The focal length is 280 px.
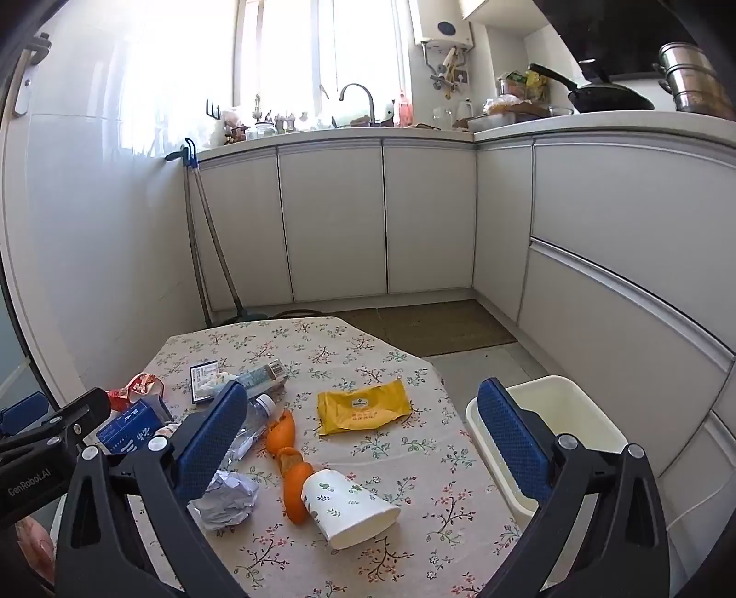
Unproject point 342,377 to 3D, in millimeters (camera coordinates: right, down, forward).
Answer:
(-34, 126, 476)

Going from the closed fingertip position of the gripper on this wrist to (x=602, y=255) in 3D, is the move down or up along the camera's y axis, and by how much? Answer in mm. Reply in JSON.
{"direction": "up", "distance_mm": 153}

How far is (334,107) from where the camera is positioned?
1206 millimetres

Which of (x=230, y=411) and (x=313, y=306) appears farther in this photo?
(x=313, y=306)

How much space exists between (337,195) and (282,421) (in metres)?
0.90

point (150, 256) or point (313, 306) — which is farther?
point (313, 306)

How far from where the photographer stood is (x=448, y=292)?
1291 mm

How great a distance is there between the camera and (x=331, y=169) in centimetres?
100.3

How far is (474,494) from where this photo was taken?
25.4 cm

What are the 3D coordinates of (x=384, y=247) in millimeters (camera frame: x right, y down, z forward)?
(89, -234, 1156)

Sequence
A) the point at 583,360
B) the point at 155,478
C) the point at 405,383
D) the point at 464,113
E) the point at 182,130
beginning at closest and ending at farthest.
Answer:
the point at 155,478 < the point at 405,383 < the point at 583,360 < the point at 182,130 < the point at 464,113

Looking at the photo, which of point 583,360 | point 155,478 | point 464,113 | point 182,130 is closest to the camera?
point 155,478

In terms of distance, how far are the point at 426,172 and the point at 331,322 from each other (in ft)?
2.53

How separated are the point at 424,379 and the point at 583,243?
54.9cm

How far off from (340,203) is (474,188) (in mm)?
574

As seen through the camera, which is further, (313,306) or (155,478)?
(313,306)

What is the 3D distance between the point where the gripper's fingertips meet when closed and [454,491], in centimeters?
24.7

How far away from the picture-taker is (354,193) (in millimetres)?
1051

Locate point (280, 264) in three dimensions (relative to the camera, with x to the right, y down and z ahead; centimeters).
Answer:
(-33.8, -16.4, 113.5)

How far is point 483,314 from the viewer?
1.20 metres

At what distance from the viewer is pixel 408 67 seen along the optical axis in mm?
1261

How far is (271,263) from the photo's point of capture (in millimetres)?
1128

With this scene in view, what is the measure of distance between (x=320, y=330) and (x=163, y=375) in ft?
1.19

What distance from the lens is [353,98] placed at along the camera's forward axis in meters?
1.19

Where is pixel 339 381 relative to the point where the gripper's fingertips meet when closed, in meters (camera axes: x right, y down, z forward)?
(-0.041, 0.094, 0.341)

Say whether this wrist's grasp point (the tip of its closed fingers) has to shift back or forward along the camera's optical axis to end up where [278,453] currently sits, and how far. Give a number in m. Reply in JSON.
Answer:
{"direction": "forward", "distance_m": 0.171}

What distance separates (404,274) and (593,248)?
0.80 metres
